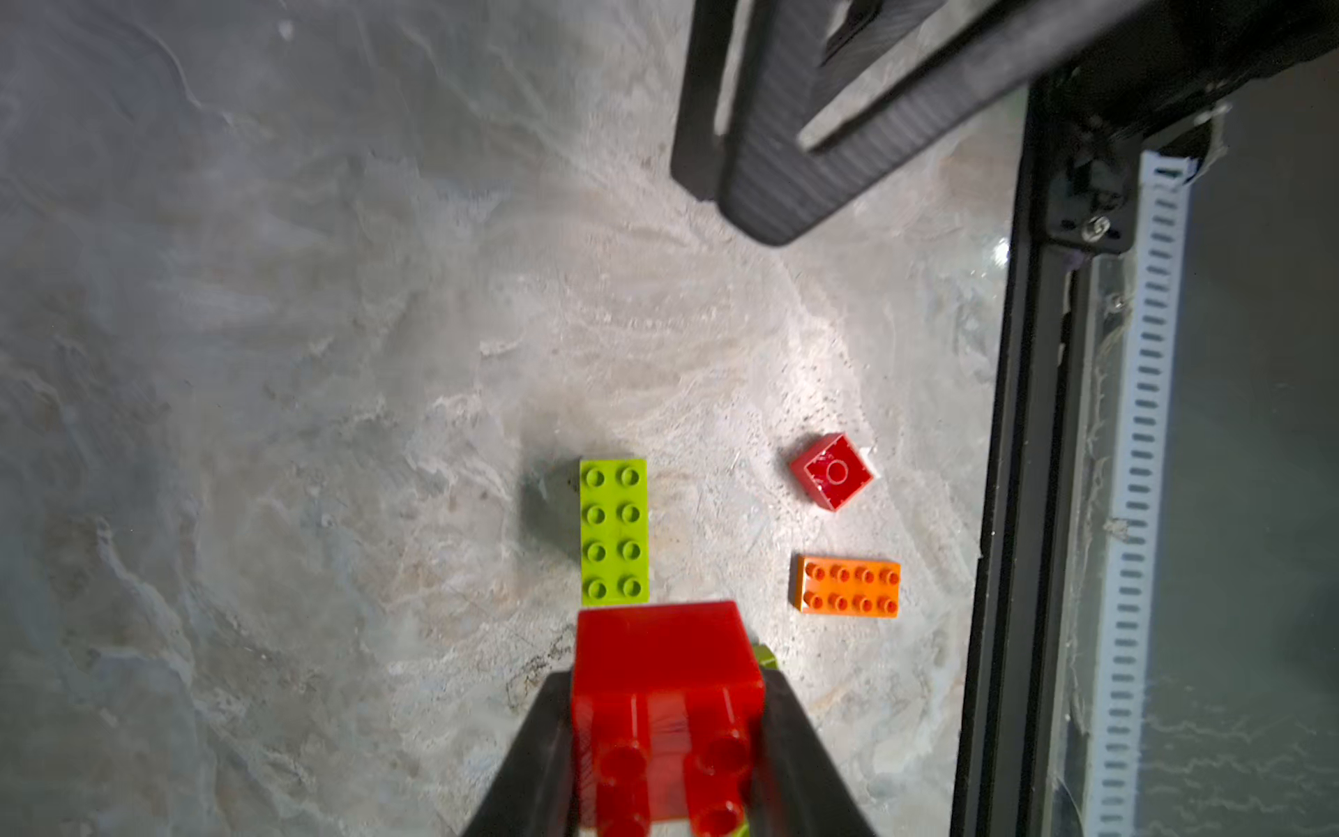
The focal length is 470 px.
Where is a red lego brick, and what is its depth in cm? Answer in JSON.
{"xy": [830, 469], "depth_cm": 28.2}
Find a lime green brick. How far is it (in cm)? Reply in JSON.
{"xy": [616, 545], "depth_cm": 22.2}
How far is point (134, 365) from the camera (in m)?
0.245
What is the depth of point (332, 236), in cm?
25.9
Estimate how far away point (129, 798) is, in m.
0.244
